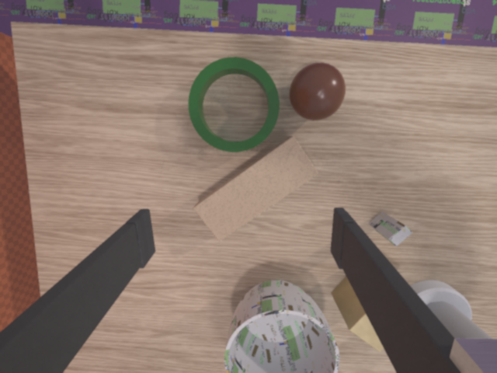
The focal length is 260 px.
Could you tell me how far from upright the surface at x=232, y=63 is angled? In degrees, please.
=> 90°
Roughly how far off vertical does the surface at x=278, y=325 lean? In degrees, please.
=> 90°
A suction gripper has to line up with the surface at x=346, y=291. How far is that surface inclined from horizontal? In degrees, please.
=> 90°
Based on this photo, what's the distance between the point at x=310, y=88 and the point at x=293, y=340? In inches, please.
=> 12 inches
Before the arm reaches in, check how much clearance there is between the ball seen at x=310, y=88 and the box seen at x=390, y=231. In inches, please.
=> 5 inches
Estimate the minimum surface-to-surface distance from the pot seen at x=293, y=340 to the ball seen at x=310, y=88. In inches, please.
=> 8 inches
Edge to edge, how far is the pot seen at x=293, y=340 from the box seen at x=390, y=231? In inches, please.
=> 4 inches
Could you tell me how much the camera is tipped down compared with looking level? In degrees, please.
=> 79°
